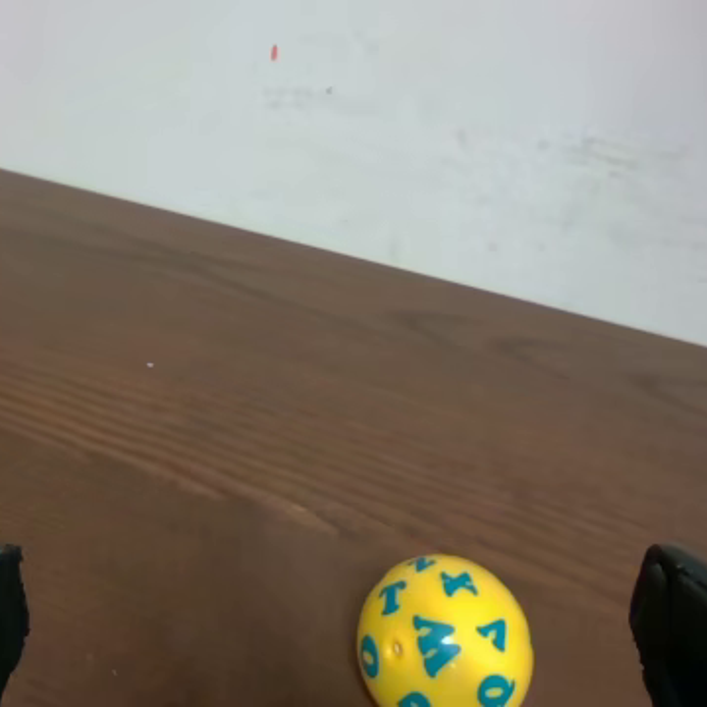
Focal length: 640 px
approach-axis distance from the gripper tips to the yellow ball:
7.6 centimeters
gripper centering move for the yellow ball:
Right by 4.2 centimeters; down by 10.9 centimeters
